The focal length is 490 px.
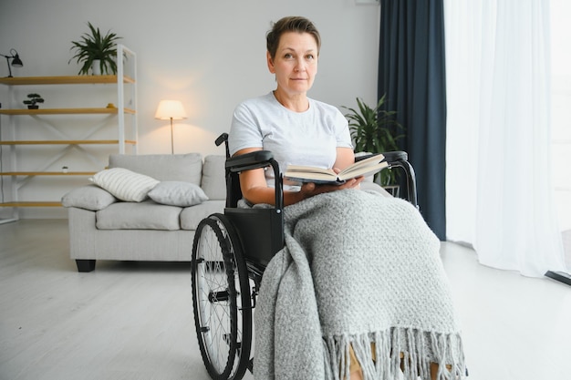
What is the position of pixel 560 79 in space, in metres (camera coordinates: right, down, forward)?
(1.50, -0.60, 2.64)

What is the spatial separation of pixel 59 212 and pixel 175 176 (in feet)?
9.46

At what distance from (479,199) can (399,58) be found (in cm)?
185

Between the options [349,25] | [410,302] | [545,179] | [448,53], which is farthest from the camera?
[349,25]

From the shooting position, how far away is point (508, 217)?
9.26 feet

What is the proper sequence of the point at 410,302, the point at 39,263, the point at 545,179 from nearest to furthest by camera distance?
the point at 410,302
the point at 545,179
the point at 39,263

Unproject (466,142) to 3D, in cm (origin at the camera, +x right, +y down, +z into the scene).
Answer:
(136, -36, 366)

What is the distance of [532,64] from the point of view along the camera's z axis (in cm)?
265

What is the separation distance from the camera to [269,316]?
97 centimetres

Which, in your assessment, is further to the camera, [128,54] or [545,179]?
[128,54]

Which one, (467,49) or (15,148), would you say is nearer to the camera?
(467,49)

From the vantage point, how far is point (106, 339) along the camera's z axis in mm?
1872

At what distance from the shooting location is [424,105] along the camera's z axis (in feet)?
13.4

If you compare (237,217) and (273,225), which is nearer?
(273,225)

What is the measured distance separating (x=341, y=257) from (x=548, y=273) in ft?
7.42

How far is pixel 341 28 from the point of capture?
517 centimetres

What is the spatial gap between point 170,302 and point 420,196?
2.47m

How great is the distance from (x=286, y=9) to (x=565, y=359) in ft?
14.8

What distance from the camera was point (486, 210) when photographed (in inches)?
118

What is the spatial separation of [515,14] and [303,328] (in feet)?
8.52

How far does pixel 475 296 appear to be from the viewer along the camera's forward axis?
237 cm

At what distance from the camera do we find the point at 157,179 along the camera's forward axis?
3465 mm

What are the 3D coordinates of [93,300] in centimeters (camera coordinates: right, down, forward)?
(-95, 54, 240)
